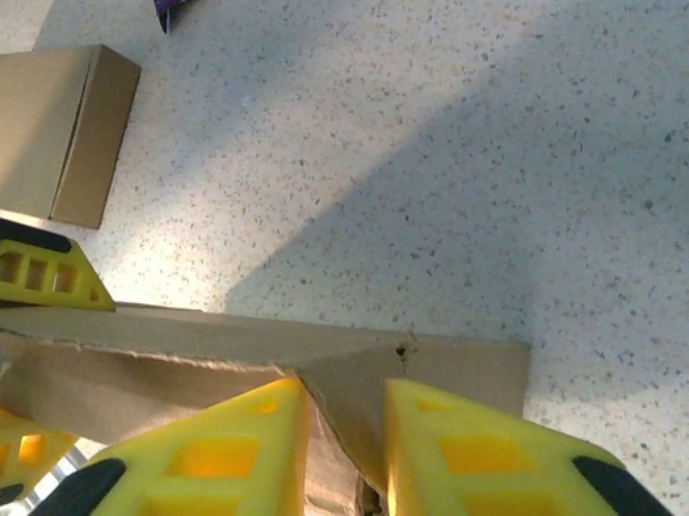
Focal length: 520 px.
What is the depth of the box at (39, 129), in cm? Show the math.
Real size ≈ 13.7 cm
Endpoints: (18, 212), (60, 49)
Apparent size = √((60 - 18)² + (212 - 49)²) = 168 px
Distance = focal length · real size / apparent size = 520 · 13.7 / 168 = 42.4 cm
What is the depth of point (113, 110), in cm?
40.9
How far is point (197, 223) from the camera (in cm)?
35.9
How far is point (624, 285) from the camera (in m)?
0.222
